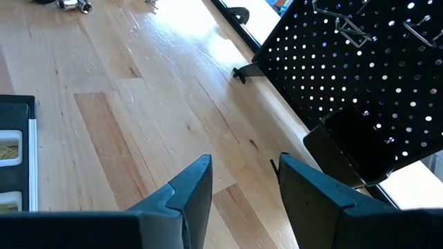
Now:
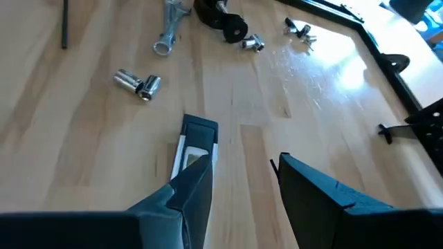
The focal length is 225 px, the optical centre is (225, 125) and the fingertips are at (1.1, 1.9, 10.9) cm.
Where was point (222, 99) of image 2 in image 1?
[40, 70]
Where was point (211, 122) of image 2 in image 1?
[22, 96]
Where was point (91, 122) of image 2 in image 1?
out of view
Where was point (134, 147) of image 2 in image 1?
out of view
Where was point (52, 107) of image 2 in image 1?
out of view
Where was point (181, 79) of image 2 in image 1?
out of view
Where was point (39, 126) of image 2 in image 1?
out of view
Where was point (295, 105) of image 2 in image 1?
[145, 63]
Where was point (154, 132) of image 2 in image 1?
out of view
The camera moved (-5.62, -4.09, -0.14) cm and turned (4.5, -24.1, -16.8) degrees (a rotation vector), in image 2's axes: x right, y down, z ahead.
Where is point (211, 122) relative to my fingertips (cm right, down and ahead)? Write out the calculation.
In image 1: (22, 96)
Lens distortion: small
With the camera's turn undone = (22, 96) rotated by (-4.5, 24.1, 16.8) degrees = (162, 85)
Disparity in x = 162 - 211 = -49 px
Pixels from centre = 162 - 225 = -63 px
Depth = (focal length * move right - pixels from centre * move ahead) / disparity = (225 * (-5.62) - (-63) * (-0.14)) / (-49) = (-1264.5 - 8.82) / (-49) = -1273.32 / (-49) = 26.0 cm
Right of the camera = (x - centre x) * depth / focal length = (211 - 225) * 26.0 / 225 = -1.6 cm
Down from the camera = (y - centre y) * depth / focal length = (122 - 125) * 26.0 / 225 = -0.3 cm
Offset = (right, down, depth) - fingertips = (-1.6, -0.3, 26.0) - (1.1, 1.9, 10.9) = (-2.7, -2.2, 15.1) cm
Between the fingers? no
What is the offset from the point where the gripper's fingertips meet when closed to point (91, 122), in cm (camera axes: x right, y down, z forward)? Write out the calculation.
In image 1: out of view, so can't triangulate
Depth by eye ≈ 21.3 cm
Right of the camera = (x - centre x) * depth / focal length = (91 - 225) * 21.3 / 225 = -12.7 cm
Down from the camera = (y - centre y) * depth / focal length = (122 - 125) * 21.3 / 225 = -0.3 cm
Offset = (right, down, depth) - fingertips = (-12.7, -0.3, 21.3) - (1.1, 1.9, 10.9) = (-13.8, -2.2, 10.4) cm
Between the fingers? no
